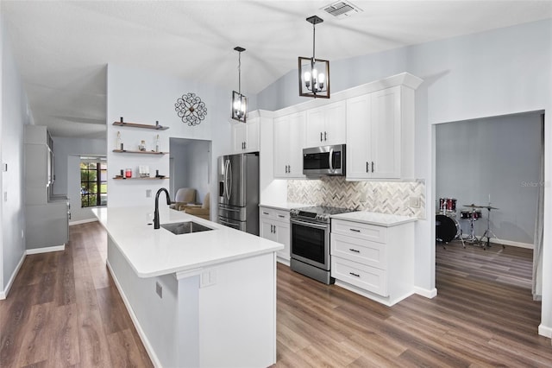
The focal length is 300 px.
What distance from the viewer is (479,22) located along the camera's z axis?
2.84 metres

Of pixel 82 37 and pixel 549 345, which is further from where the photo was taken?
pixel 82 37

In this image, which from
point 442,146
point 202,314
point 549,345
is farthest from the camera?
point 442,146

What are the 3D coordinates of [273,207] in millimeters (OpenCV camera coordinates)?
(-34, 370, 4711)

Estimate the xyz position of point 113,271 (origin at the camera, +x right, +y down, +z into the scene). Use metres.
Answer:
(-2.20, 1.18, 4.09)

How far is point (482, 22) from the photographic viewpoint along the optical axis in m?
2.85

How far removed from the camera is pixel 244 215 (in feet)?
16.1

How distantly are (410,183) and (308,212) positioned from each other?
1300mm

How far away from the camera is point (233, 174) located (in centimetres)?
503

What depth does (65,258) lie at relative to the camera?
504 cm

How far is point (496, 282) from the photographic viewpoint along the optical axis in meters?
3.89

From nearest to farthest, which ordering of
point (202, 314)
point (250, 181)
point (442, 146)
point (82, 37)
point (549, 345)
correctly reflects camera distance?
point (202, 314)
point (549, 345)
point (82, 37)
point (250, 181)
point (442, 146)

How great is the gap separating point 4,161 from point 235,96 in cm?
272

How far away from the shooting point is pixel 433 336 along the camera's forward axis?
8.54ft

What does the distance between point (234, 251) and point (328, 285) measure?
2.21 meters

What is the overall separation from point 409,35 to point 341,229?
2.30 m

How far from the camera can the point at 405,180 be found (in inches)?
135

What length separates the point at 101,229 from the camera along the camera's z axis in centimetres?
791

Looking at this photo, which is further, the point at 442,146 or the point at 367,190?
the point at 442,146

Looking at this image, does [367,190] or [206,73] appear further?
[206,73]

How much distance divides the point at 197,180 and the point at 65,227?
4.34 metres

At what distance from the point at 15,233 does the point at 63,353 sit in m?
2.61

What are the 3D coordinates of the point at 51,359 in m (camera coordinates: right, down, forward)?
(-1.70, 1.33, 2.28)
